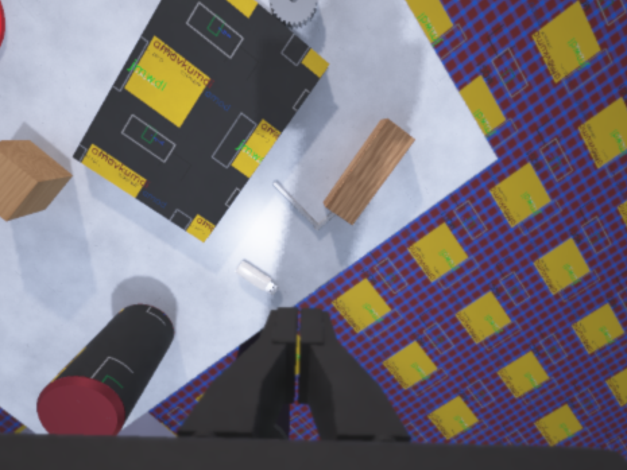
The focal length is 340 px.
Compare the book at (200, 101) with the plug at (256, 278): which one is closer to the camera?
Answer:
the book
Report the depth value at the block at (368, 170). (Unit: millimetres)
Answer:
311 mm
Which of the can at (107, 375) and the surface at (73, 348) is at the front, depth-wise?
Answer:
the can at (107, 375)
